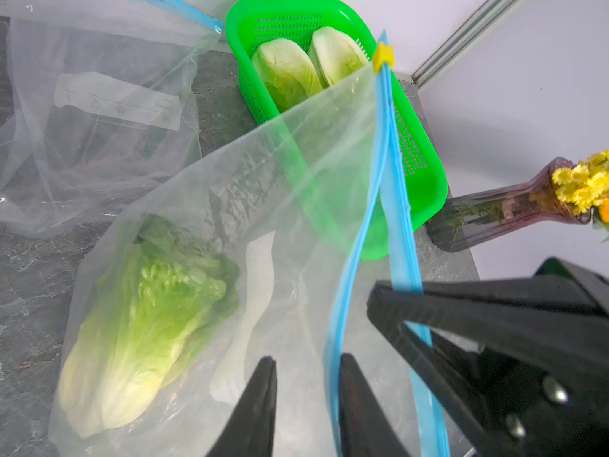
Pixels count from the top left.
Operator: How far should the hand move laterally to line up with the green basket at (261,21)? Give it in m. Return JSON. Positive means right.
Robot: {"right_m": -0.057}
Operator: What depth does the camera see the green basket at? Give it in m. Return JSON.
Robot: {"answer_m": 0.365}
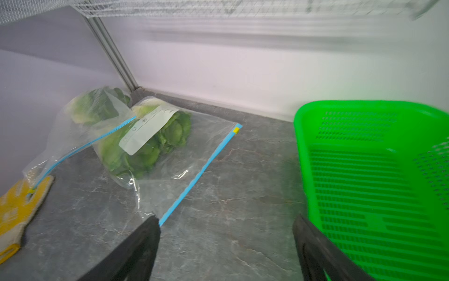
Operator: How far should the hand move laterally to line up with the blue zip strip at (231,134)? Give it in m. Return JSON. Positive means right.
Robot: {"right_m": 0.014}
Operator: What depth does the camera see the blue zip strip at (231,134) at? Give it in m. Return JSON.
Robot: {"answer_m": 0.431}
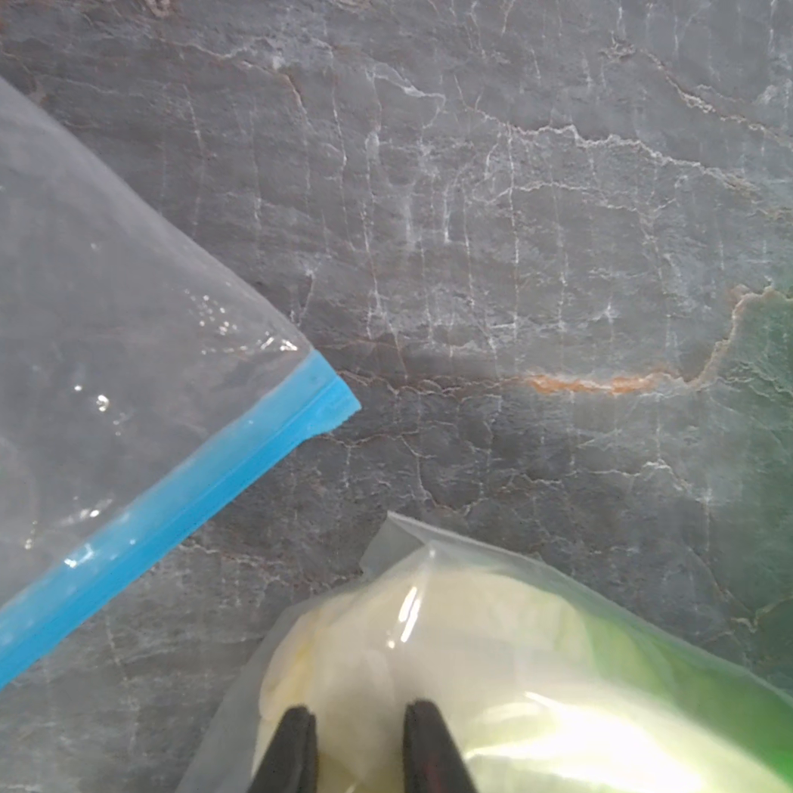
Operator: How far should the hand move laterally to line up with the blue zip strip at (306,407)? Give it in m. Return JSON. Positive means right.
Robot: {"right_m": -0.009}
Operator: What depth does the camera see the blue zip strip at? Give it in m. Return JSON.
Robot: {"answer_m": 0.107}
